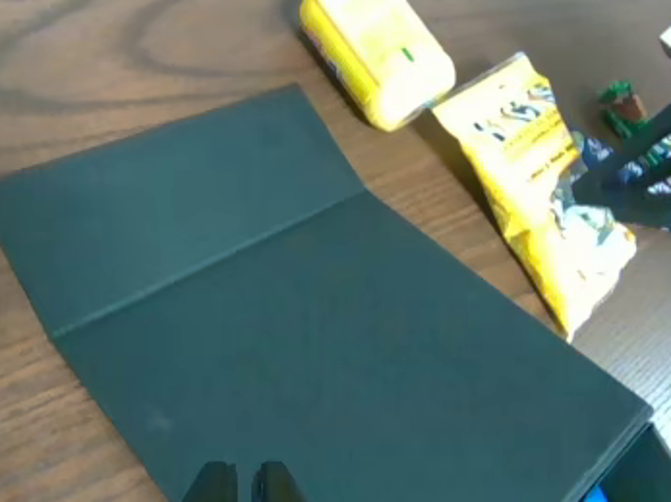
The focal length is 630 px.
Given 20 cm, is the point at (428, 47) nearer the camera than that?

nope

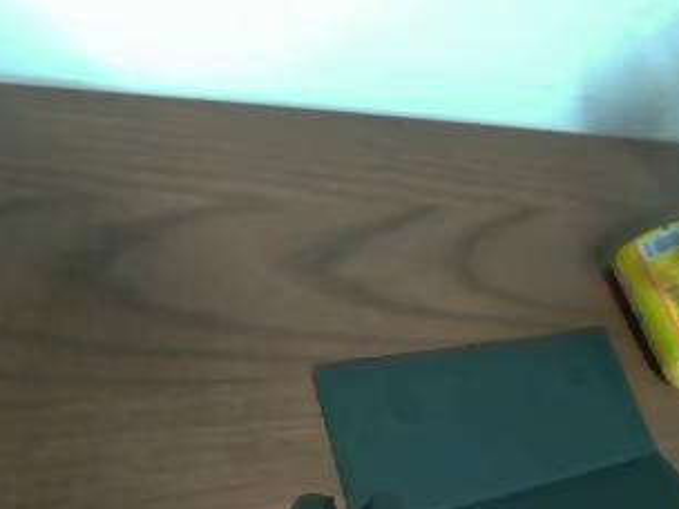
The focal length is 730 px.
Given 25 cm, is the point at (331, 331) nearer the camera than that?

nope

